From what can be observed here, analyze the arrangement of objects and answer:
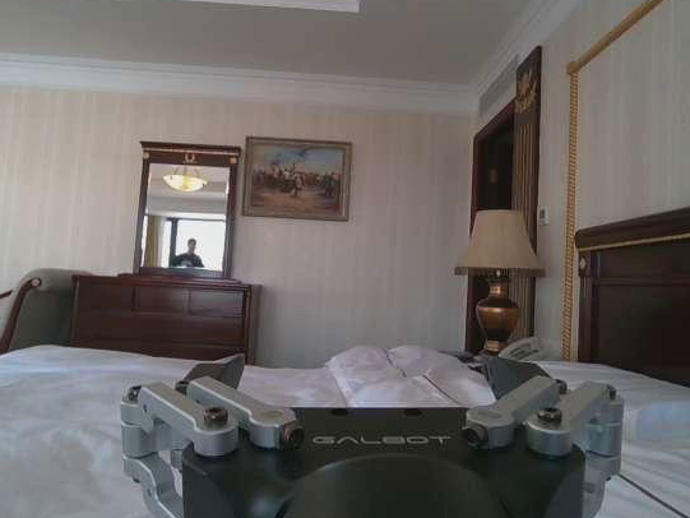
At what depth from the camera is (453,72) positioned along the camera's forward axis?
11.696ft

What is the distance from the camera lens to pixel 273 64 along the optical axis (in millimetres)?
3581

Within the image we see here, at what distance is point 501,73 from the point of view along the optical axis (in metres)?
3.241

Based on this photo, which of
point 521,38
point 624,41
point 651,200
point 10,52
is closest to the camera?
point 651,200

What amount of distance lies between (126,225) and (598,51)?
317.4cm

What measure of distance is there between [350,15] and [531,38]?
1039 millimetres

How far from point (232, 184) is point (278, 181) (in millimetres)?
338

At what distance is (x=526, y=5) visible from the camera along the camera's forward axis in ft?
8.871

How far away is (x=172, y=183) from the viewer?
364.8cm

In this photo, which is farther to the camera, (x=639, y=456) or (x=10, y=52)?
(x=10, y=52)

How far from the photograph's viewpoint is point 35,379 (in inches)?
47.95

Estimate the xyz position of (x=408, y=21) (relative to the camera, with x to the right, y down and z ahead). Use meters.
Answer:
(0.378, -1.414, 2.928)

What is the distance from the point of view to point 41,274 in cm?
294.2

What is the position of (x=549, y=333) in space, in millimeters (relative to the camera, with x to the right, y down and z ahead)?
(967, 353, 2375)

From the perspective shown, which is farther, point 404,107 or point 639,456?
point 404,107

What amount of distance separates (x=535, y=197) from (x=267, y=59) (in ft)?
6.889

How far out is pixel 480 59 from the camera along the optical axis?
11.046ft

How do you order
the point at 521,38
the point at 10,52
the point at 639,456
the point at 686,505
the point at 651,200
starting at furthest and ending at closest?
the point at 10,52 → the point at 521,38 → the point at 651,200 → the point at 639,456 → the point at 686,505

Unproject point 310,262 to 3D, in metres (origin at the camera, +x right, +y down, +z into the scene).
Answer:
(-0.256, 0.022, 3.713)

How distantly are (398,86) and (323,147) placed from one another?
75.2 centimetres

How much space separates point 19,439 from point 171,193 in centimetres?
301.2

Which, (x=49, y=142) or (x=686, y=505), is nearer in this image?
(x=686, y=505)

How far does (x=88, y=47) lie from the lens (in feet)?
11.261
